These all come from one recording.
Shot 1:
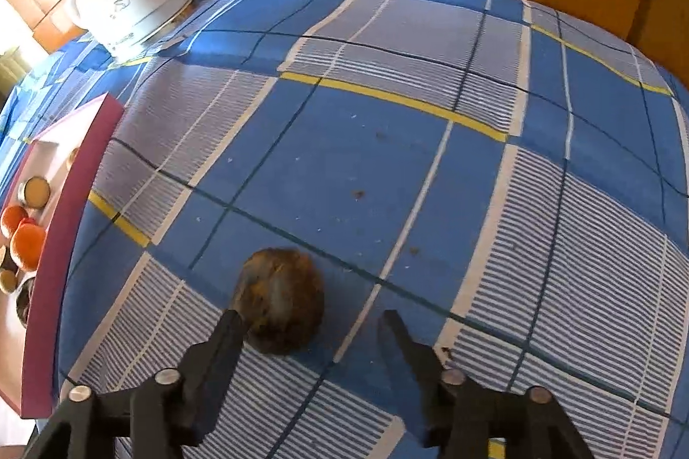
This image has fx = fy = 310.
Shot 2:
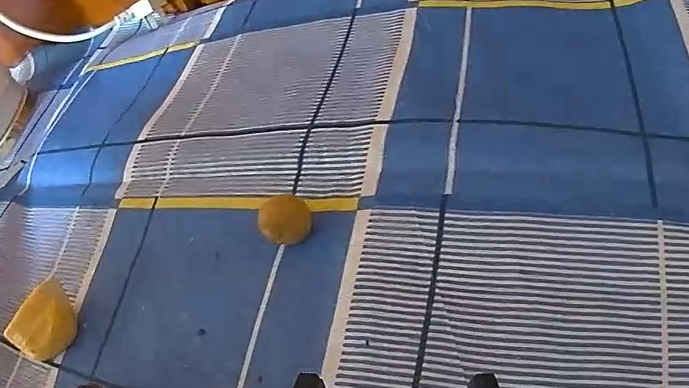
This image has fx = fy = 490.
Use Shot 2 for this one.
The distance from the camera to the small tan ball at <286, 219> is two hundred sixteen millimetres.
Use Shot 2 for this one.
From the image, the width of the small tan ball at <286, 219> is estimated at twenty-seven millimetres.
